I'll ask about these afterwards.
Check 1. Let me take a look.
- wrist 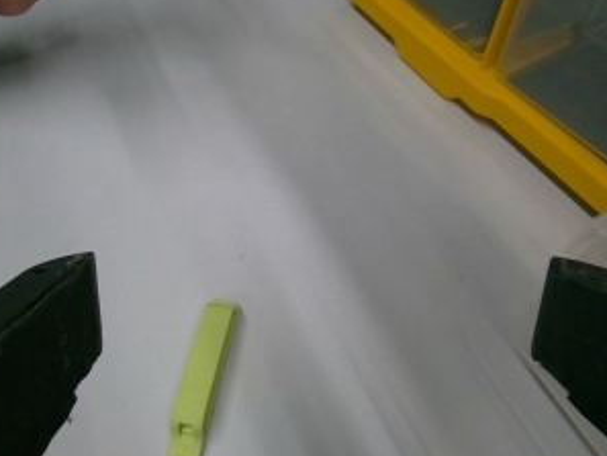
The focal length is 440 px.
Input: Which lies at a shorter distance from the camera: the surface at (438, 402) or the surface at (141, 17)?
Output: surface at (438, 402)
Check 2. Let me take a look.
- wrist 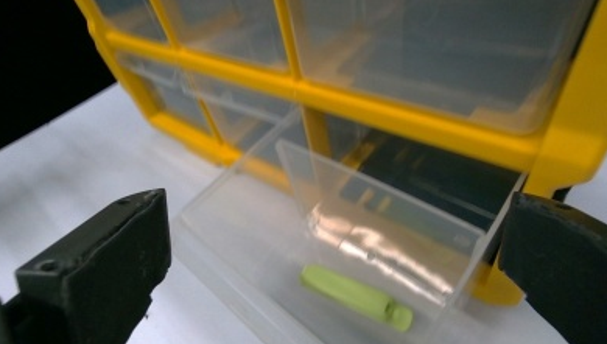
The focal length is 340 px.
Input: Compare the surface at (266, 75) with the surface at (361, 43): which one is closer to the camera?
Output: surface at (361, 43)
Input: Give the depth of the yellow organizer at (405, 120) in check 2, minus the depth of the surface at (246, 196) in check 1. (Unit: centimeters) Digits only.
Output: -8.7
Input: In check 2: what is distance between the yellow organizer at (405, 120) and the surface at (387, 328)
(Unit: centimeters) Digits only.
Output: 12.6
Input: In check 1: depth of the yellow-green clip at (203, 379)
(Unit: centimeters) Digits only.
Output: 17.8
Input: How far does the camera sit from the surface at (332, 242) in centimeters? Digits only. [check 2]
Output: 24.9
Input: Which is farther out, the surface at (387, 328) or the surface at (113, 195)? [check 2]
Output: surface at (113, 195)
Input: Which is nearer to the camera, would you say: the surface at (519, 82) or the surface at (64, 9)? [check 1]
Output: surface at (519, 82)
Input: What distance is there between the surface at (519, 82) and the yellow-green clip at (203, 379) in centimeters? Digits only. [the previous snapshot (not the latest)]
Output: 21.0
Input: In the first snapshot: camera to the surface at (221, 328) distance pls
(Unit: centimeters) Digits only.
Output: 19.1
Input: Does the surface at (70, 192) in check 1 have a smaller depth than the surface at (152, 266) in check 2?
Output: No
